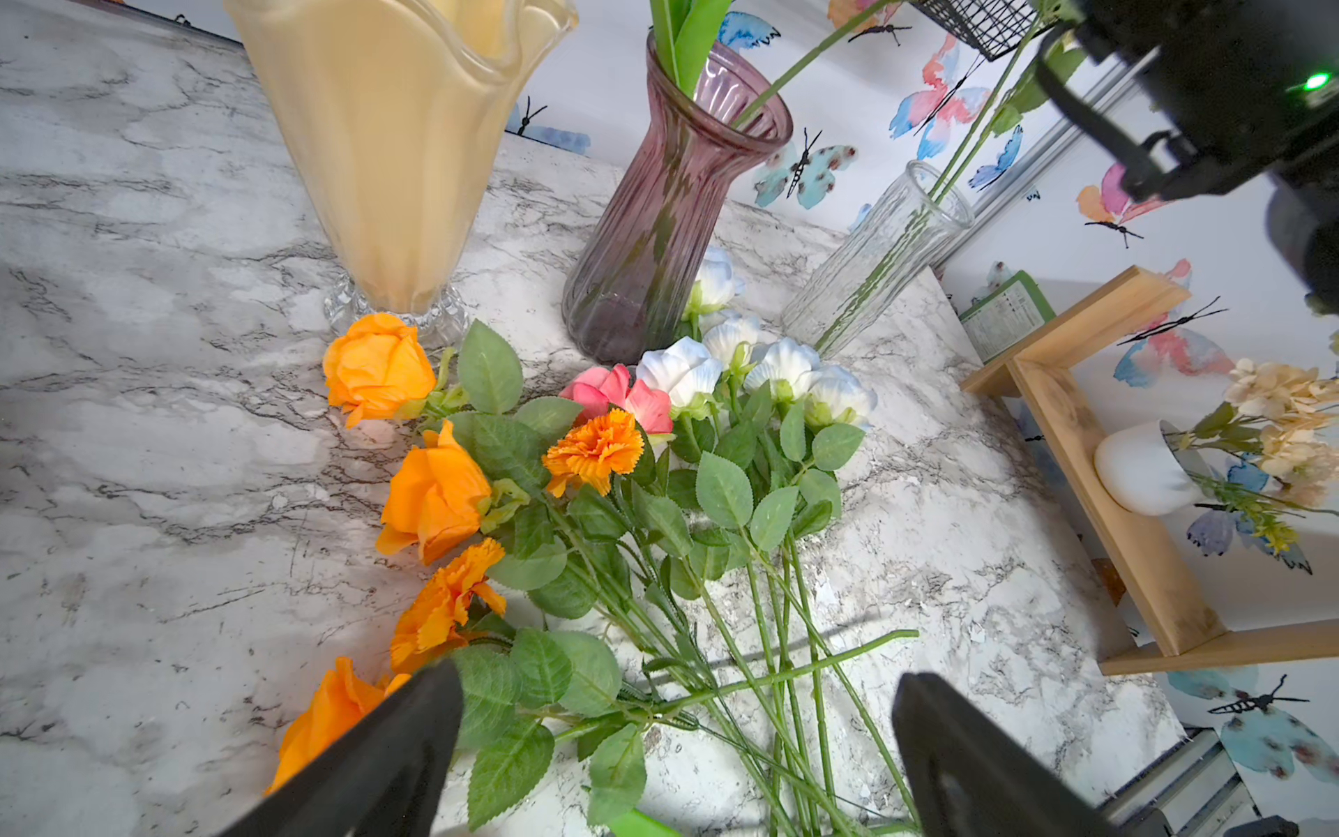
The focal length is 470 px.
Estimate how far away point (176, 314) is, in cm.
29.1
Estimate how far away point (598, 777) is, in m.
0.24
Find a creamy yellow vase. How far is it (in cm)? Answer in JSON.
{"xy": [392, 82], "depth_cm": 18.1}
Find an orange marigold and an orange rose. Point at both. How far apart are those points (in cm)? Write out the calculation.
Orange marigold: at (597, 451), depth ≈ 28.3 cm
Orange rose: at (379, 370), depth ≈ 28.2 cm
Gap across the image ≈ 13.9 cm
Depth gap = 28.3 - 28.2 = 0.1 cm
Straight-line distance = √(gap across the image² + depth gap²) = √(13.9² + 0.1²) = 13.9 cm
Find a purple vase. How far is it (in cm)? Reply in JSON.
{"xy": [630, 280], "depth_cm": 35.1}
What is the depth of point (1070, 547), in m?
0.60
